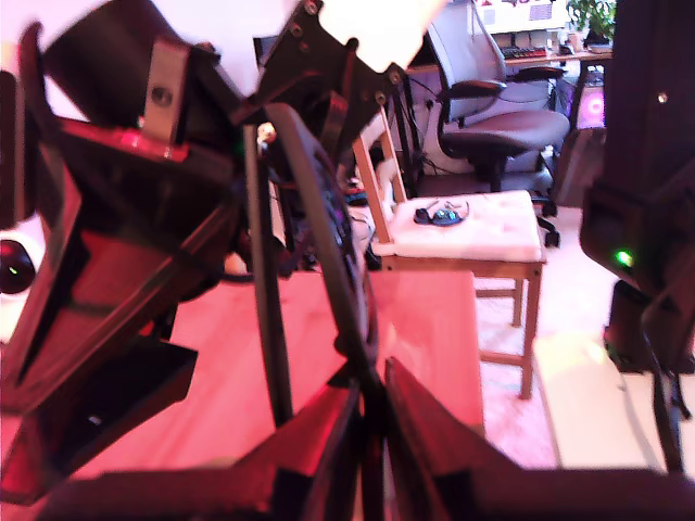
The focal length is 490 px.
What's the distance from my viewpoint to the point at (582,104) (cm)? -> 297.4
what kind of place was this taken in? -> it's an indoor room with a wooden table up front and a desk area in the back.
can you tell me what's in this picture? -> black robot parts fill the foreground over a reddish wooden table, with a cushioned wooden chair, an office chair and a desk behind them.
The point at (610,217) or the point at (327,239), farther from camera? -> point at (610,217)
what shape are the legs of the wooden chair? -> straight and narrow
